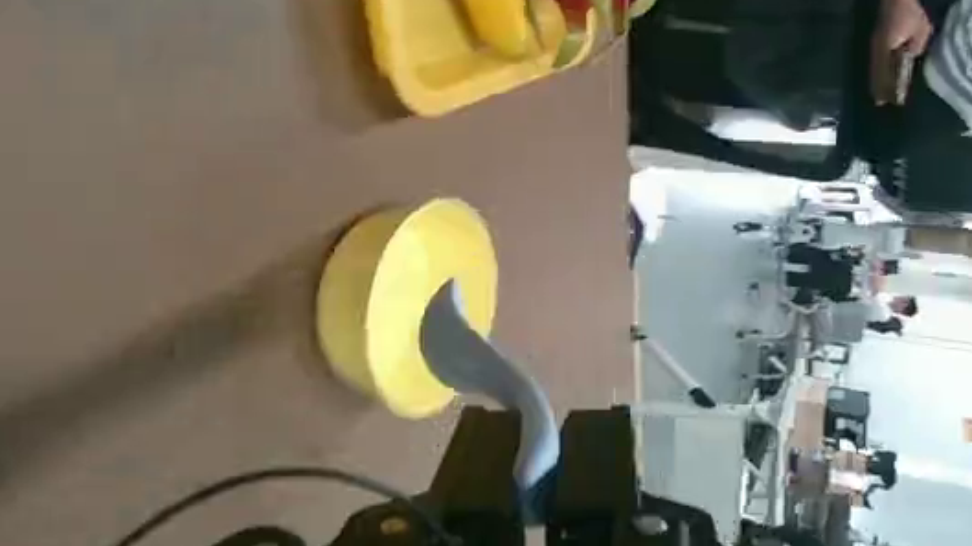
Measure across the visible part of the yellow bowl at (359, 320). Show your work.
Physical size ≈ 11.3 cm
Opposite edges: (357, 389), (460, 202)
Size in the image = √((460 - 357)² + (389 - 202)²) = 213 px
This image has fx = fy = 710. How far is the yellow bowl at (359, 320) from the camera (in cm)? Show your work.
Depth = focal length · physical size / size in the image = 710 · 11.3 / 213 = 37.7 cm
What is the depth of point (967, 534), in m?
4.863
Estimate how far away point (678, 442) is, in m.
2.616
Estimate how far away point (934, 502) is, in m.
5.099
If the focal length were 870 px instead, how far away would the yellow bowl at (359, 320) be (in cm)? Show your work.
Depth = focal length · physical size / size in the image = 870 · 11.3 / 213 = 46.2 cm
